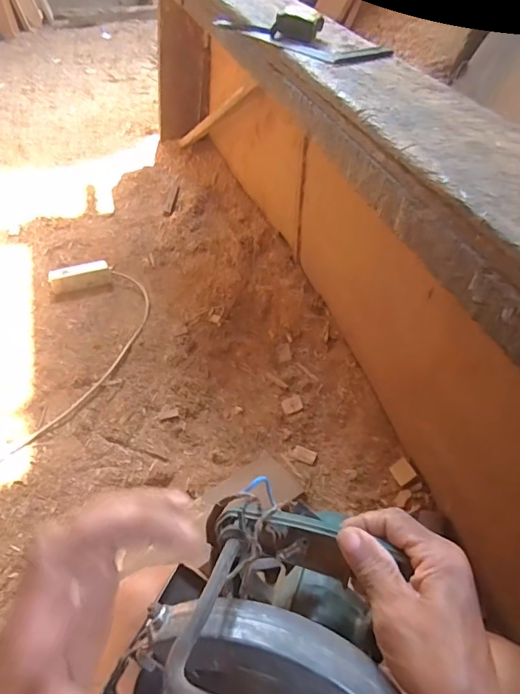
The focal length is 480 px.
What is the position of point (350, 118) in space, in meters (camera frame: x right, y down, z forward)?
(0.111, -0.278, 0.585)

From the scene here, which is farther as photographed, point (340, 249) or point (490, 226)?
point (340, 249)

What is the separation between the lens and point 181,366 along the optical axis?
1.134 metres

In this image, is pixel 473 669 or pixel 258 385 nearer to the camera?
pixel 473 669

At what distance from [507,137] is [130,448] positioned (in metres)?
0.817

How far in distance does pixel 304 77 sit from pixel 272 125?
0.653m

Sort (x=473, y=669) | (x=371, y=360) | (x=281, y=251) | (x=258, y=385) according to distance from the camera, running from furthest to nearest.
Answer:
(x=281, y=251) → (x=258, y=385) → (x=371, y=360) → (x=473, y=669)

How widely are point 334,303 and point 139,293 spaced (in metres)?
0.556

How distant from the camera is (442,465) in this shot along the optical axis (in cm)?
77.6

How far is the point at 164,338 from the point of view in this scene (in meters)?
1.201

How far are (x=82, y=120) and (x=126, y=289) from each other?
5.019ft

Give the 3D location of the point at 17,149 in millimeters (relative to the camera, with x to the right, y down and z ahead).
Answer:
(-1093, -890, 2165)

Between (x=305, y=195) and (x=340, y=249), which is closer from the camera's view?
(x=340, y=249)

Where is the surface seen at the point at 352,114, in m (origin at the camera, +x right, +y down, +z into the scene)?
(0.112, -0.281, 0.580)

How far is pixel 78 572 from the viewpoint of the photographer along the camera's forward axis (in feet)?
0.788

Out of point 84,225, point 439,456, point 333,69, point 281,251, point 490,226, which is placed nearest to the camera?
point 490,226

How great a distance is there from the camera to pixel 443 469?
781 millimetres

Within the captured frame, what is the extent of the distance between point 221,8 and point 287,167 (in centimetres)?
37.4

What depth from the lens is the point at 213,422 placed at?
1022 millimetres

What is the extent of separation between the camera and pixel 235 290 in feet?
4.356

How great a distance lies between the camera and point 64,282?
1.359m

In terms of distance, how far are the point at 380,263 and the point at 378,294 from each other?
0.060 meters

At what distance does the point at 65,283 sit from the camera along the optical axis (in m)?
1.360
